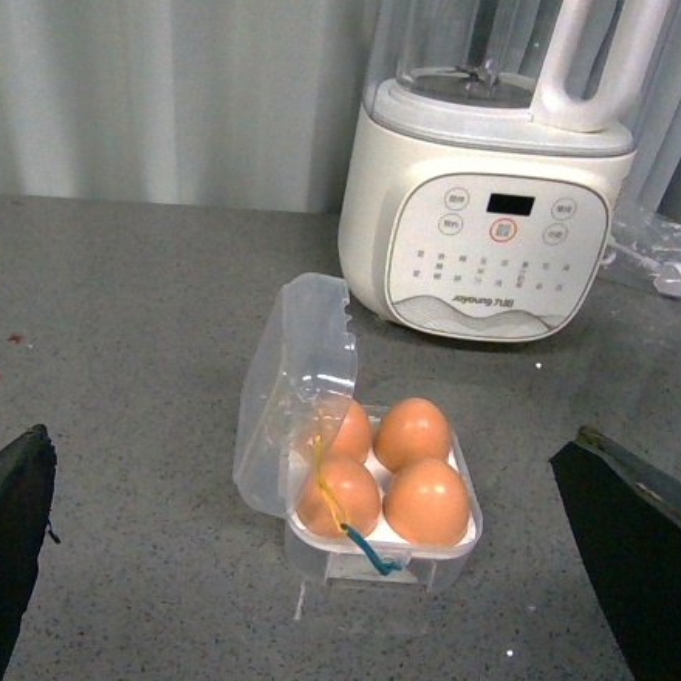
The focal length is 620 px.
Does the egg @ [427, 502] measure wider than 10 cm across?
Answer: No.
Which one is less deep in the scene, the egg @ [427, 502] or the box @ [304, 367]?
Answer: The box.
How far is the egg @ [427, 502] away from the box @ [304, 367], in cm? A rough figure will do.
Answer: 11 cm.
